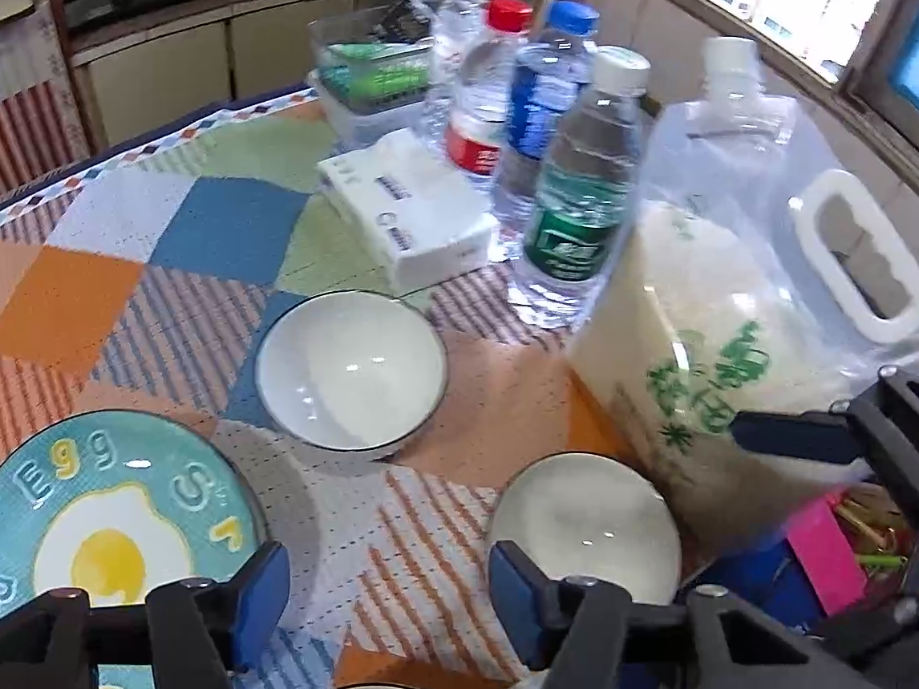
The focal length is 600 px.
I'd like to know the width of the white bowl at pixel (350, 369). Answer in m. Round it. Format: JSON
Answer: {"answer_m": 0.12}
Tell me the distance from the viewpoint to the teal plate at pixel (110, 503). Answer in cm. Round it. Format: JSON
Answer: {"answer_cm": 35}
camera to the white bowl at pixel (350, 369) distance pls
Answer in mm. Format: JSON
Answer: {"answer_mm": 409}
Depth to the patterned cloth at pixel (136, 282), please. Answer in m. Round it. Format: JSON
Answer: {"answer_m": 0.47}
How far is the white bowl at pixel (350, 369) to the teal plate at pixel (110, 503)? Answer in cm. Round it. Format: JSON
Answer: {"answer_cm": 18}
